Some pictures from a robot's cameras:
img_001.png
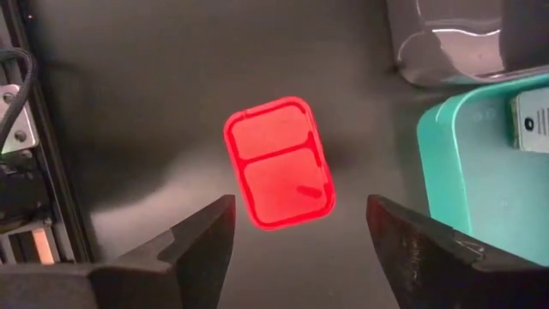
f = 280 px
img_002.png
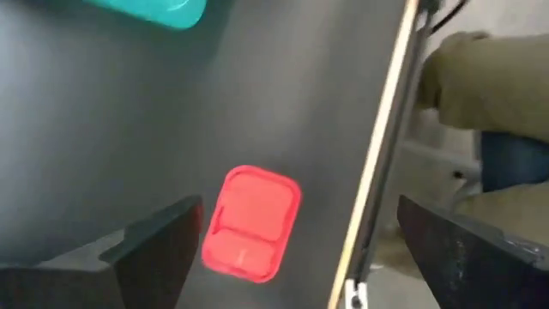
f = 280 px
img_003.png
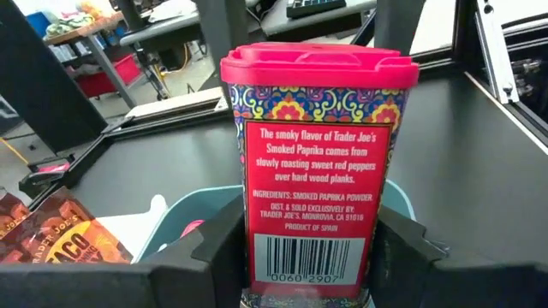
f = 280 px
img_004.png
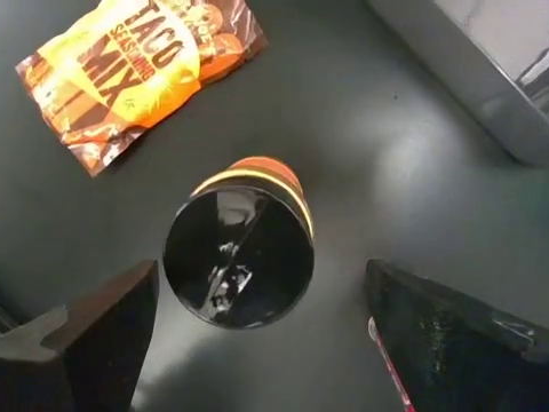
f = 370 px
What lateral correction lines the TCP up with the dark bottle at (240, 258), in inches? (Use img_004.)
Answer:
Left by 0.3 inches.
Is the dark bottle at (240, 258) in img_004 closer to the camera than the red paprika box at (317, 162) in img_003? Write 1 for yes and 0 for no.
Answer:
0
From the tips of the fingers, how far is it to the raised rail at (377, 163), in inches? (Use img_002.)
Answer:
6.8 inches.
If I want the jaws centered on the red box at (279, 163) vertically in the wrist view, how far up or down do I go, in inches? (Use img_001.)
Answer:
Up by 0.1 inches.
